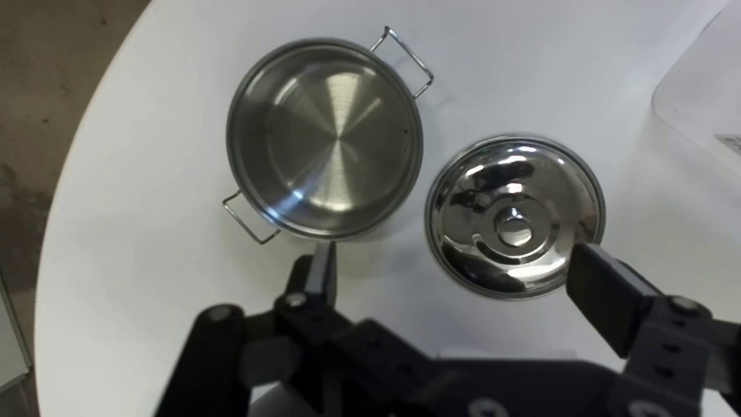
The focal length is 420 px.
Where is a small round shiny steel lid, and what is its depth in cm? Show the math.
Pixel: (516, 200)
Edges: (456, 280), (569, 150)
Size in the image = sqrt((569 - 456)**2 + (280 - 150)**2) = 172 px
Real size ~ 9.6 cm
Distance from the camera = focal length * real size / size in the image = 420 * 9.6 / 172 = 23.4 cm
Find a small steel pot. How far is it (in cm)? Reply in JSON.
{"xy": [325, 125], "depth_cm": 24.4}
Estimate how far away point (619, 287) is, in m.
0.130
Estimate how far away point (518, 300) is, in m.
0.251
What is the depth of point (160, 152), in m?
0.271
